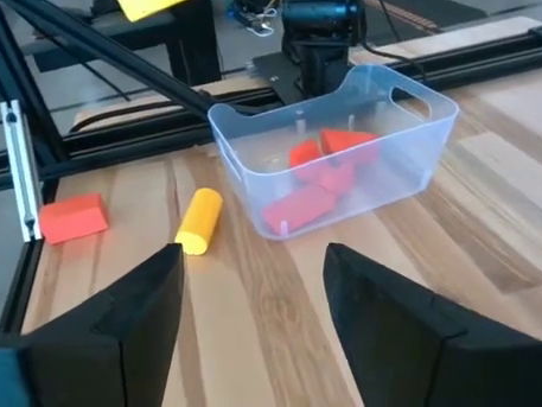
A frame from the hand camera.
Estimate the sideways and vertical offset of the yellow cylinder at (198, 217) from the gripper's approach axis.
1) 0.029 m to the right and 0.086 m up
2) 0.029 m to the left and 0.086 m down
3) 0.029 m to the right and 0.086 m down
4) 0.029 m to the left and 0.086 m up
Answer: 2)
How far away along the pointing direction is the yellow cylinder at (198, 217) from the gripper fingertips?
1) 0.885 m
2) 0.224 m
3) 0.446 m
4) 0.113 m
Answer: 2)
